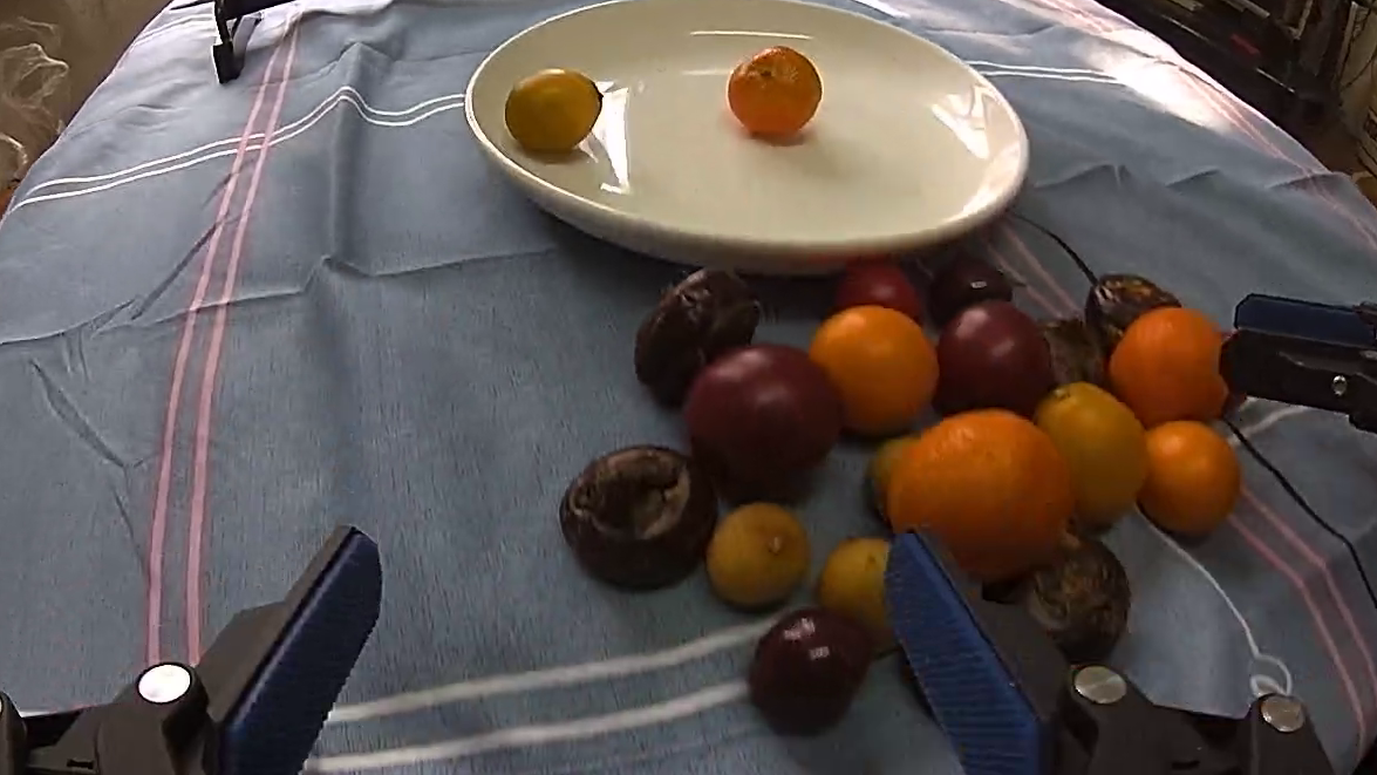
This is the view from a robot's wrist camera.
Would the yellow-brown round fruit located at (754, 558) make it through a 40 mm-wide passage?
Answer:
Yes.
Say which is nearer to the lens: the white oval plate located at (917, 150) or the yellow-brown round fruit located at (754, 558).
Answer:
The yellow-brown round fruit.
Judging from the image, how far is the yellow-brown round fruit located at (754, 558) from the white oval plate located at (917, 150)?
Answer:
238 mm.
